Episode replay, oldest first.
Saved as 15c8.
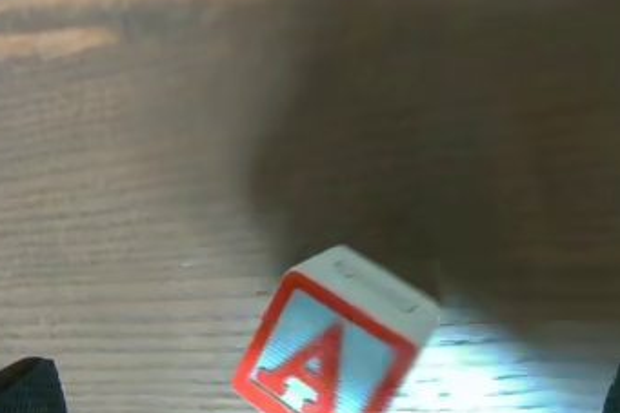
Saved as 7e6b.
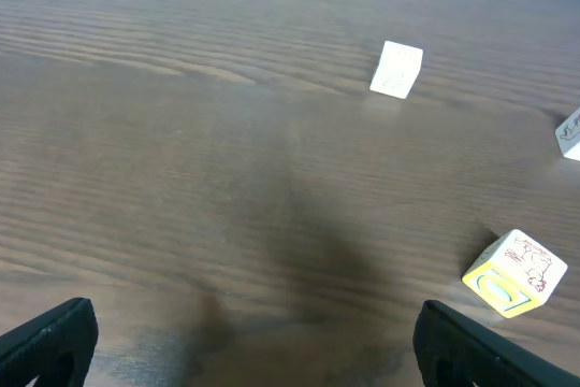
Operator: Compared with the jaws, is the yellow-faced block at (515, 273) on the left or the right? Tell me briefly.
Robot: The yellow-faced block at (515, 273)? right.
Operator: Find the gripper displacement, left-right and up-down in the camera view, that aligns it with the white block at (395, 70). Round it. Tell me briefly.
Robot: 11 cm right and 4 cm up, roughly.
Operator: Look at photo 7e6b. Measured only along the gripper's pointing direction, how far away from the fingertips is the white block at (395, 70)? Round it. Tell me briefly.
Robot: 21 cm more.
